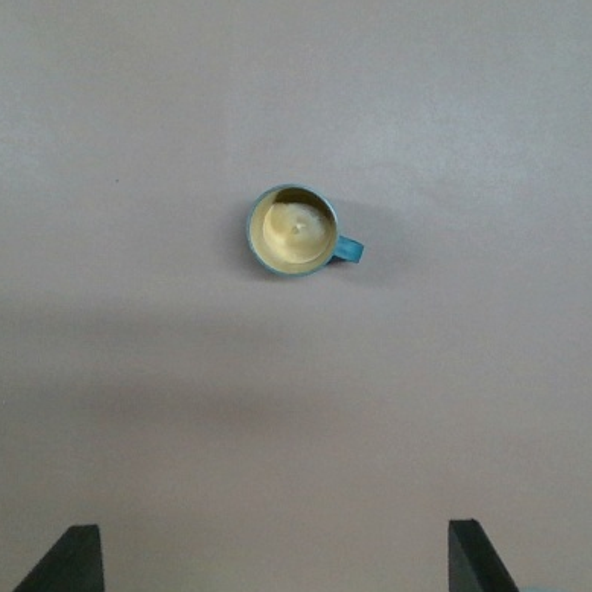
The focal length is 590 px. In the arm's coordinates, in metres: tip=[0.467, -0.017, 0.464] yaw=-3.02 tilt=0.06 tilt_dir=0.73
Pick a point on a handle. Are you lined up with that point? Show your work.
Handle: at (349, 248)
Spot straight below the gripper: (323, 306)
Error right in the image ≈ 0.026 m
Error up in the image ≈ 0.062 m
Image right, in the arm's axes = (cos(yaw), sin(yaw)) = (cos(-3.02), sin(-3.02)) = (-0.993, -0.121)
Image up, in the arm's axes = (-sin(yaw), cos(yaw)) = (0.121, -0.993)
Move = error right × image right + error up × image up = 0.026 × (-0.993, -0.121) + 0.062 × (0.121, -0.993) = (-0.018, -0.065) m
New position = tip + move = (0.467, -0.017) + (-0.018, -0.065) = (0.449, -0.082) m
Distance to move = √((-0.018)² + (-0.065)²) = 0.067 m
Lined up (within 0.02 m)? 0.067 ≥ 0.02, so no
